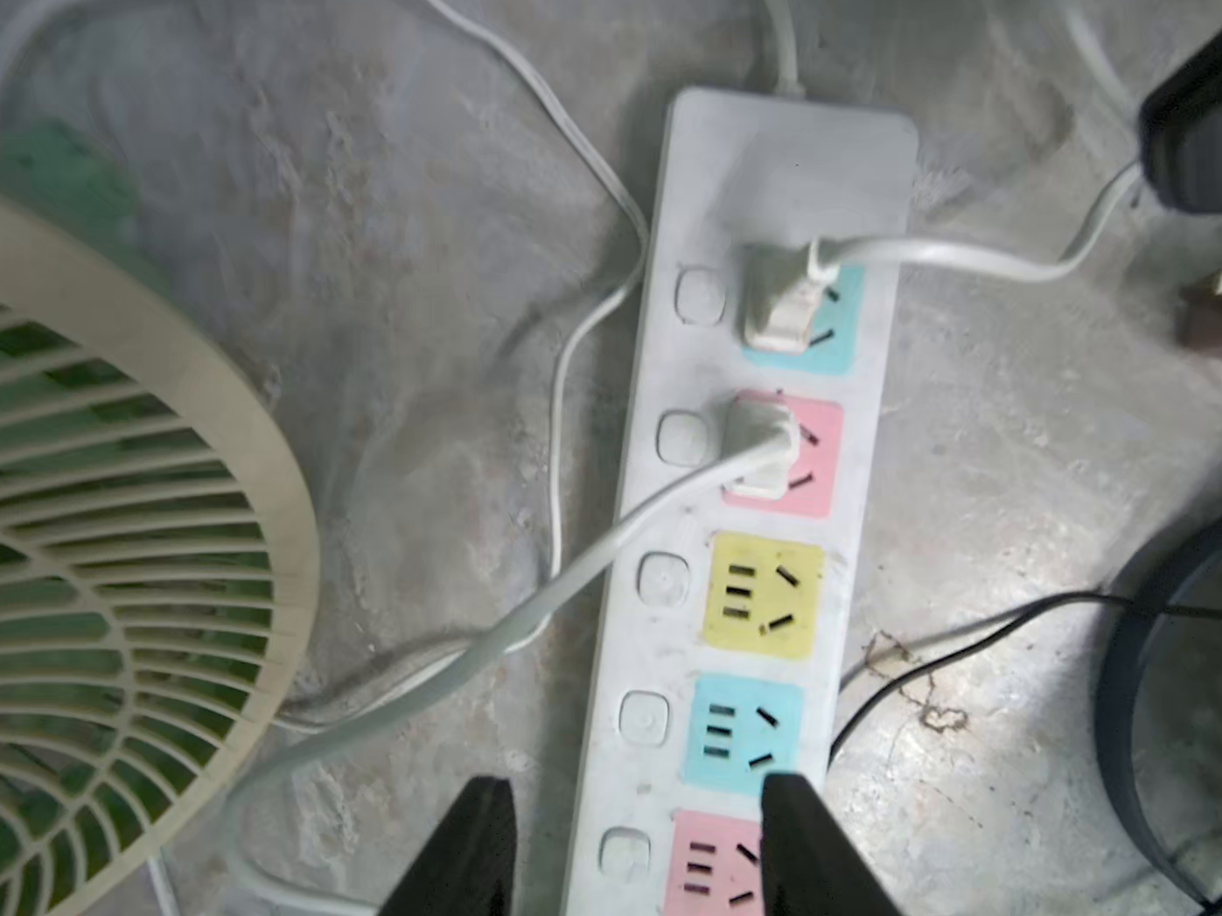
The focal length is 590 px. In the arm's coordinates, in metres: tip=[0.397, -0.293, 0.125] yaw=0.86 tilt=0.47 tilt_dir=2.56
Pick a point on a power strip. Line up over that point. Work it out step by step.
Power strip: pixel (796, 156)
Going straight down, the gripper lands at: (655, 640)
Error right in the image ≈ 0.043 m
Error up in the image ≈ 0.137 m
Image right, in the arm's axes = (cos(yaw), sin(yaw)) = (cos(0.86), sin(0.86)) = (0.652, 0.758)
Image up, in the arm's axes = (-sin(yaw), cos(yaw)) = (-0.758, 0.652)
Move = error right · image right + error up · image up = 0.043 · (0.652, 0.758) + 0.137 · (-0.758, 0.652) = (-0.076, 0.122) m
New position = tip + move = (0.397, -0.293) + (-0.076, 0.122) = (0.321, -0.171) m
Distance to move = √((-0.076)² + 0.122²) = 0.144 m
Already lined up (within 0.02 m)? 0.144 ≥ 0.02, so no
